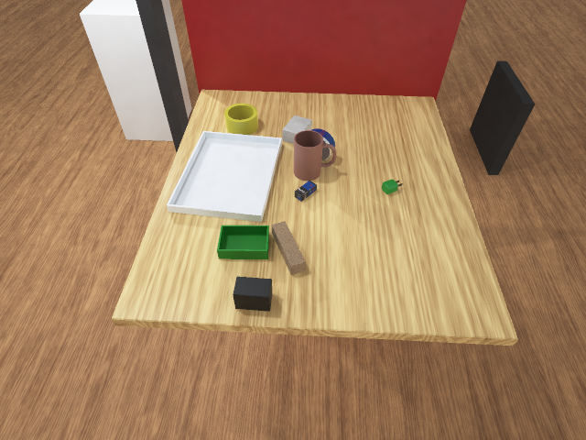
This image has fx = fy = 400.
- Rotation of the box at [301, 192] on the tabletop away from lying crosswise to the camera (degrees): 46
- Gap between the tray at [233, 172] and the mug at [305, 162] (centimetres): 4.9
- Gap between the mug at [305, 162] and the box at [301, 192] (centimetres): 1.9
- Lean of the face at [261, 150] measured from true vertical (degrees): 90
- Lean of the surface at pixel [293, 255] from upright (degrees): 90
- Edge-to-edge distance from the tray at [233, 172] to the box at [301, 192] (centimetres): 6.4
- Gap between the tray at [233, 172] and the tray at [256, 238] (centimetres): 3.6
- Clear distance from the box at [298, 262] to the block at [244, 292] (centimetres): 5.7
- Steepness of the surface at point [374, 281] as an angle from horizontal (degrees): 0
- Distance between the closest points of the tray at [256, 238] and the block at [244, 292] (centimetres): 7.9
